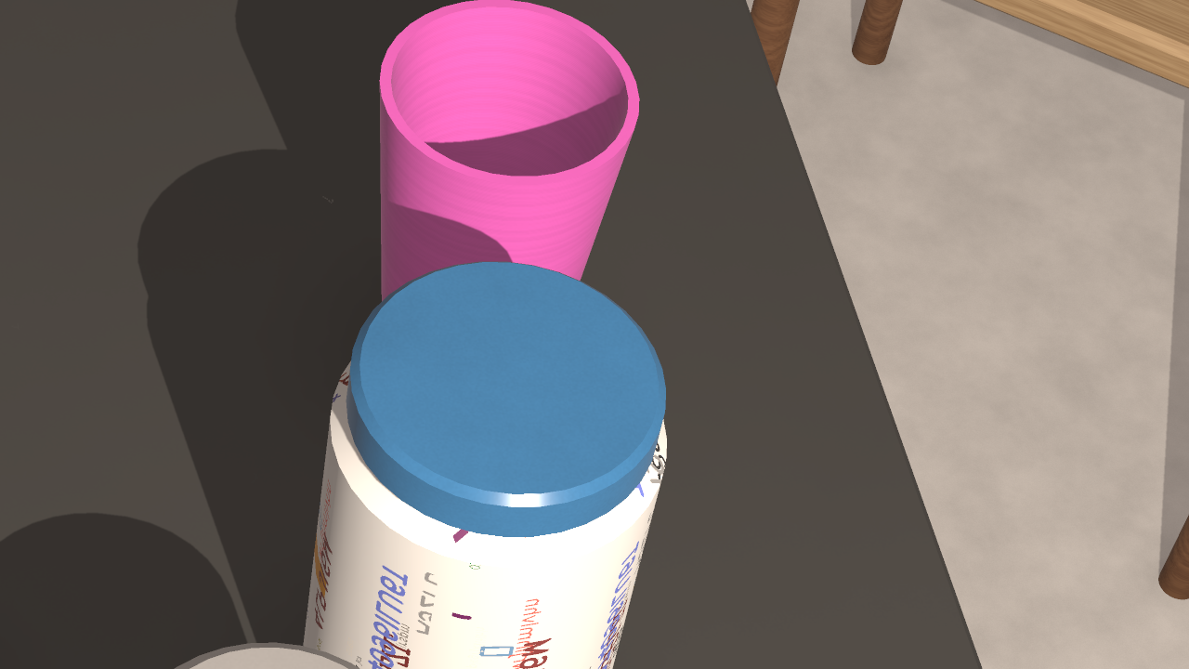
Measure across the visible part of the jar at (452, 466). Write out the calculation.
True span ~ 7.6 cm
Edge pixels: (326, 452), (658, 491)
Span in the image = sqrt((658 - 326)**2 + (491 - 452)**2) = 334 px
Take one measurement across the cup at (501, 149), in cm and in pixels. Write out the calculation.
True span ~ 6.5 cm
Edge pixels: (380, 150), (626, 148)
Span in the image = sqrt((626 - 380)**2 + (150 - 148)**2) = 246 px
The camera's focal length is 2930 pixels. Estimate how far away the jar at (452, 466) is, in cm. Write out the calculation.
Distance = focal length * true span / span in the image = 2930 * 7.6 / 334 = 66.7 cm
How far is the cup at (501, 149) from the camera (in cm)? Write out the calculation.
Distance = focal length * true span / span in the image = 2930 * 6.5 / 246 = 77.4 cm
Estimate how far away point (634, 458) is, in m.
0.651
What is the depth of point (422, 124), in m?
0.810
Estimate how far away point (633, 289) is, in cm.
88.3
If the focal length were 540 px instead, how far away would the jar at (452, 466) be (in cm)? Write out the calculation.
Distance = focal length * true span / span in the image = 540 * 7.6 / 334 = 12.3 cm
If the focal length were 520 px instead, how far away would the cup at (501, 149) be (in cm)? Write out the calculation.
Distance = focal length * true span / span in the image = 520 * 6.5 / 246 = 13.7 cm
